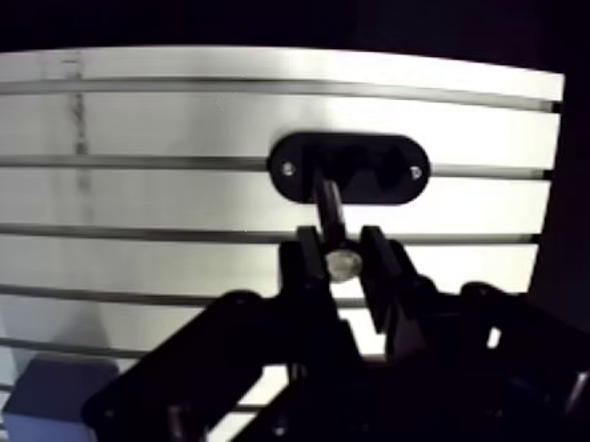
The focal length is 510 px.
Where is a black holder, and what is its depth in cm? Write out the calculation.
Position in the image: (393, 168)
Edges: (266, 166), (430, 170)
Size in pixels = √((430 - 266)² + (170 - 166)²) = 164 px
Actual size ≈ 10.5 cm
Distance from the camera = focal length · actual size / size in pixels = 510 · 10.5 / 164 = 32.7 cm
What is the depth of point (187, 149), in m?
0.32
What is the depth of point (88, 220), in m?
0.34
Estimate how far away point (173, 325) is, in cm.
36.1
